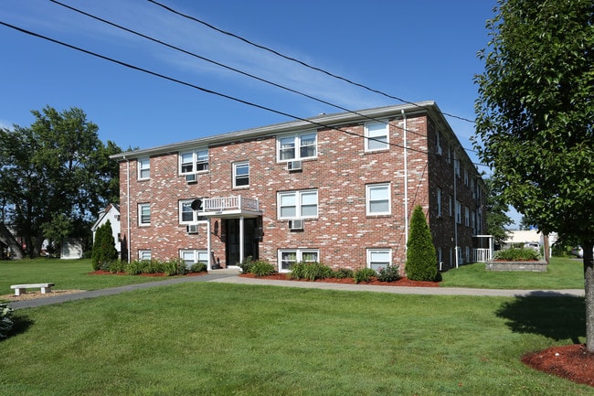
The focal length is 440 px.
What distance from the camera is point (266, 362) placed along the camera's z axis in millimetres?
6410

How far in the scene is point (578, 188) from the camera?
212 inches

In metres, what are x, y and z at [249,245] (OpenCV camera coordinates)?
(-2.35, 2.32, 21.55)

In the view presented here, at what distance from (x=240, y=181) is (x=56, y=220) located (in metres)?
32.5

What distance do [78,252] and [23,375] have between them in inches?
1851

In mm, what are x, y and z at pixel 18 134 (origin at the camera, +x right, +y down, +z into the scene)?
(-29212, -6619, 46250)

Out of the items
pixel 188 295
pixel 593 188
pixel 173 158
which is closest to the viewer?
pixel 593 188

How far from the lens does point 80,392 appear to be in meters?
5.38

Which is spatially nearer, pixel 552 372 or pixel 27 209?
pixel 552 372

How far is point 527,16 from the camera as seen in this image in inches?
250

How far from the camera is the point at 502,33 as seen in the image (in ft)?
21.3

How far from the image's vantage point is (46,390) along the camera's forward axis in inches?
215

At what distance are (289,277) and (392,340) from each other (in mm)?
10192

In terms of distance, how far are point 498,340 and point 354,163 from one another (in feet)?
38.1

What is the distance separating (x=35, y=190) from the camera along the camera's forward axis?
47219mm

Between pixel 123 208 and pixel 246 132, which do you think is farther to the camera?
pixel 123 208

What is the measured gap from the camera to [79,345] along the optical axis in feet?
25.0

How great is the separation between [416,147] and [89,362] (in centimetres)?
1379

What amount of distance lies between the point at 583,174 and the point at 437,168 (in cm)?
1370

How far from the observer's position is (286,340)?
25.1 feet

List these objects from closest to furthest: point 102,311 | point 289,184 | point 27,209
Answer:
1. point 102,311
2. point 289,184
3. point 27,209

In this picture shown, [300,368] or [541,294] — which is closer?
[300,368]

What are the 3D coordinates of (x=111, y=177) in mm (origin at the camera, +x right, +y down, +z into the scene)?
(-21396, -2324, 50938)
